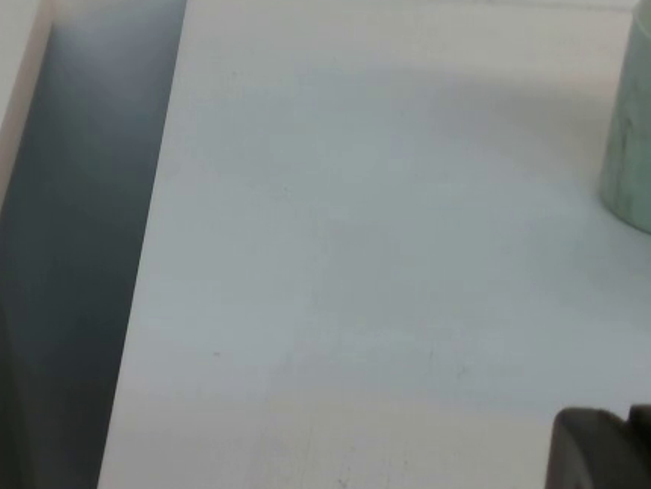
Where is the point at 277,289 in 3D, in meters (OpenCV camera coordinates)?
(-0.019, 0.019, 0.371)

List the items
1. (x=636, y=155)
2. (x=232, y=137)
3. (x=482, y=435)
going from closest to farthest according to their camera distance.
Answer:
(x=482, y=435) < (x=636, y=155) < (x=232, y=137)

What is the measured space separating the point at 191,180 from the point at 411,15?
232mm

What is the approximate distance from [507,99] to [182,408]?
28.4 cm

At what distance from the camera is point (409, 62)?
537 millimetres

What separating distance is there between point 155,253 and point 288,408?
98mm

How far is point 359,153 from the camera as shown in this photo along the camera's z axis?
1.499 ft

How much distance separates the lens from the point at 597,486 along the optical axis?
0.302 ft

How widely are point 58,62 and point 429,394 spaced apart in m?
0.403

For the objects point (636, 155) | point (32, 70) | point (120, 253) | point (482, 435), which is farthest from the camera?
point (120, 253)

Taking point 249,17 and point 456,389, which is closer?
point 456,389

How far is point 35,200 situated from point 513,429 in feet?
1.555

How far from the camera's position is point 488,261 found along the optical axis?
401 mm

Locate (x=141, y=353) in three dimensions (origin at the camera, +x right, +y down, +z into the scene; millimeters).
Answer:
(-68, 41, 336)

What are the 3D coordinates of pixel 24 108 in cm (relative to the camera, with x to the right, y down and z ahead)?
(-16.2, -7.4, 48.6)

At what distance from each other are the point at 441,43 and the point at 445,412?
0.296m

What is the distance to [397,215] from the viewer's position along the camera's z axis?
0.419 metres

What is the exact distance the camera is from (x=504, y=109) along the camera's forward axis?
50.5cm

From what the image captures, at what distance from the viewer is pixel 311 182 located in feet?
1.419

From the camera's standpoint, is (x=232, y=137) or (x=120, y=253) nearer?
(x=232, y=137)

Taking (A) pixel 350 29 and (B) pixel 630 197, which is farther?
(A) pixel 350 29

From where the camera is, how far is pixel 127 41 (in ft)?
2.015

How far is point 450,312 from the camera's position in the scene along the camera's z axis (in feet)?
1.220
